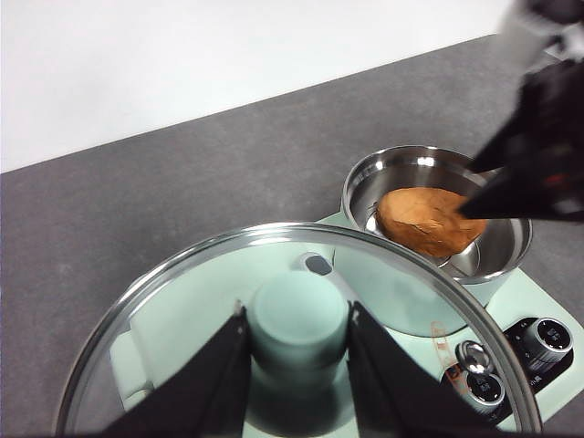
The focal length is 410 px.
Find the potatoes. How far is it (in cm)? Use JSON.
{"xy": [429, 222], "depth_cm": 35.8}
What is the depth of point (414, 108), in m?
0.707
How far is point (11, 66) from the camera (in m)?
0.480
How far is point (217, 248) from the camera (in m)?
0.194
